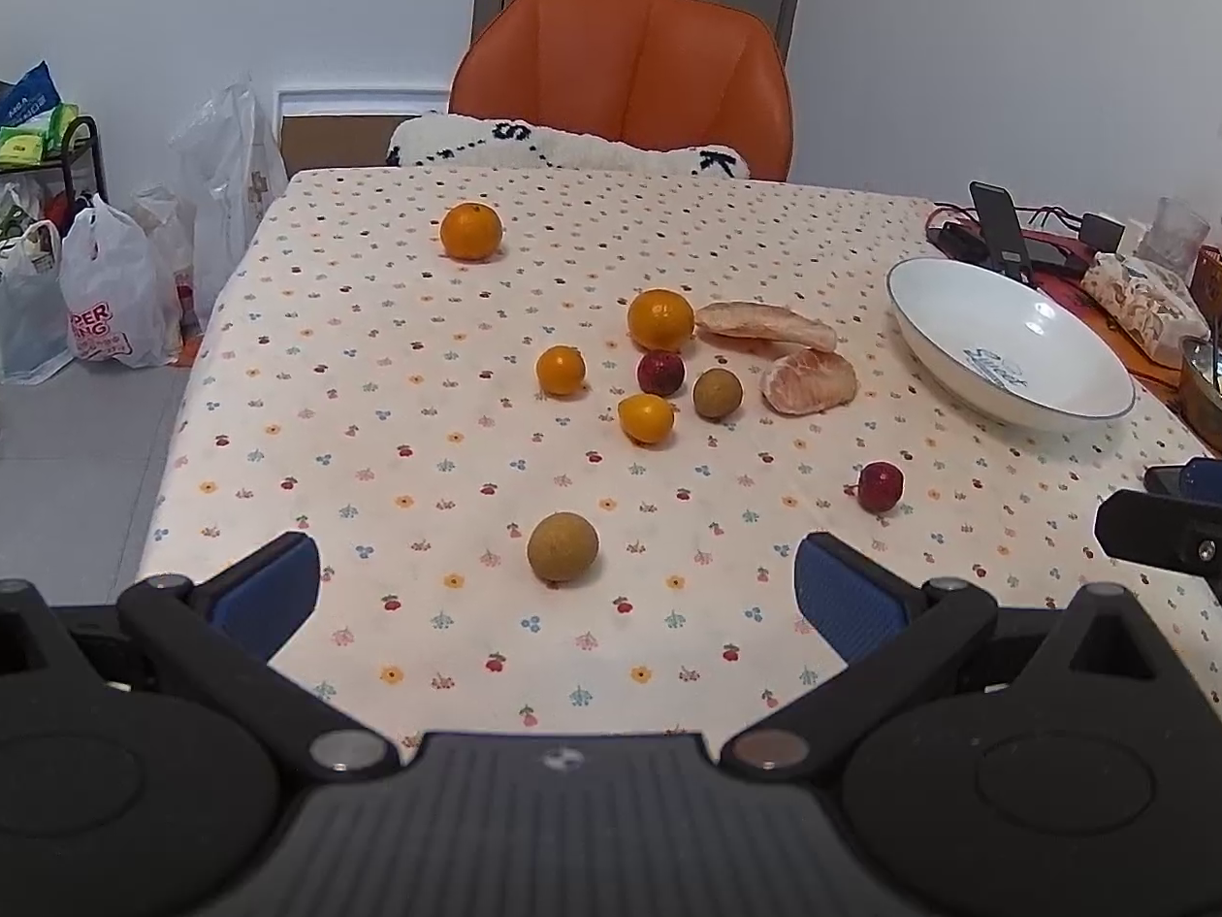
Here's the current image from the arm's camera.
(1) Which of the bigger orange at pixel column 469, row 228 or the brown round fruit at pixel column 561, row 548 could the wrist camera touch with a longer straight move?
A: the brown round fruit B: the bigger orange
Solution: B
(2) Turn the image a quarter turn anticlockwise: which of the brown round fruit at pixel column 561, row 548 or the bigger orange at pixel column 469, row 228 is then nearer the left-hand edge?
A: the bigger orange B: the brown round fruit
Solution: A
